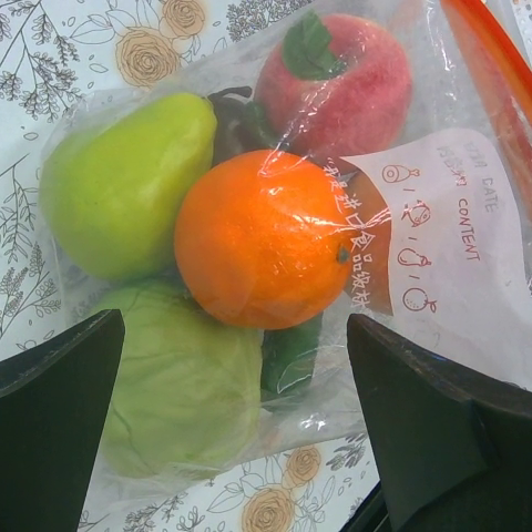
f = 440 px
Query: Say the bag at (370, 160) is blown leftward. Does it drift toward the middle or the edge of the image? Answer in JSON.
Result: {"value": "the middle"}
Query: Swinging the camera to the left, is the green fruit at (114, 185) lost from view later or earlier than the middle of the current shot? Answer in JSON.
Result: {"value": "later"}
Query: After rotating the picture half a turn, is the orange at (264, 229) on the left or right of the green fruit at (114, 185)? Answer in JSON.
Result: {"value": "left"}
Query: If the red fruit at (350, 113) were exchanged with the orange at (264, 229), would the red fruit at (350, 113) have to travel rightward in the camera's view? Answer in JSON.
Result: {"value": "no"}
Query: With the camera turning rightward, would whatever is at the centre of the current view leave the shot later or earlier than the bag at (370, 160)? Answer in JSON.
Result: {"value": "earlier"}
